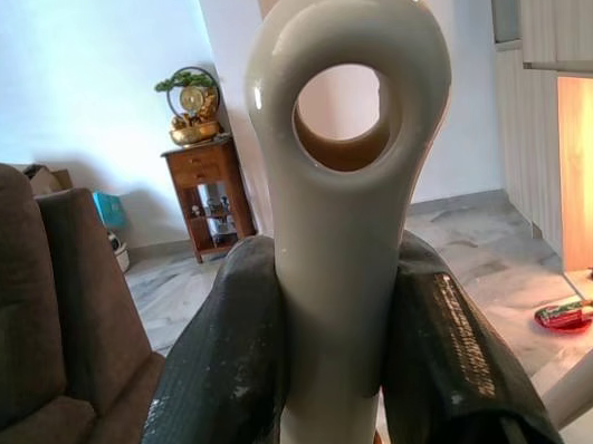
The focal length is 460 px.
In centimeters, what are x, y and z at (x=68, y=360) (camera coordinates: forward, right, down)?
(81.1, -41.0, 25.1)

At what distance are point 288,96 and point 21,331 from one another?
2.830 ft

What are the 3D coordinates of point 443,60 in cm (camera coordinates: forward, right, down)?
(6.3, 2.0, -2.2)

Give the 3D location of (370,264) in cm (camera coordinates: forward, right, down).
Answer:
(6.8, 1.1, 0.6)

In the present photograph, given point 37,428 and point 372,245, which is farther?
point 37,428

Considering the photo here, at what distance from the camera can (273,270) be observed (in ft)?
0.249

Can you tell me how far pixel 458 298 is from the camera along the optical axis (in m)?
0.072

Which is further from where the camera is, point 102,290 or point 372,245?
point 102,290

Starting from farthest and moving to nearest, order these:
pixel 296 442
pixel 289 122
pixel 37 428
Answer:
pixel 37 428, pixel 296 442, pixel 289 122

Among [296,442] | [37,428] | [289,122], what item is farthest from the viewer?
[37,428]

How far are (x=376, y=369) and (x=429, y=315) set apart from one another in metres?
0.019

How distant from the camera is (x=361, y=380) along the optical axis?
0.264 ft

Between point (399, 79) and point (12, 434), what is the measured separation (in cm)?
91.2

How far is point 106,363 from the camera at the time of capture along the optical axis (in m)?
0.848

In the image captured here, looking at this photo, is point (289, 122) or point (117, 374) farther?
point (117, 374)

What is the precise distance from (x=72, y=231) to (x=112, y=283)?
13.1cm

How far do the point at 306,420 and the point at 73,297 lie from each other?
0.853m

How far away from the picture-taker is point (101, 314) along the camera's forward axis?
0.859 metres

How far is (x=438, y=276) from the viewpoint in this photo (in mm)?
76

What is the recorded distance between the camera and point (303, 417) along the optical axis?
86mm

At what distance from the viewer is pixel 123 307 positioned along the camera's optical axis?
920mm

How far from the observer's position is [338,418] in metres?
0.085
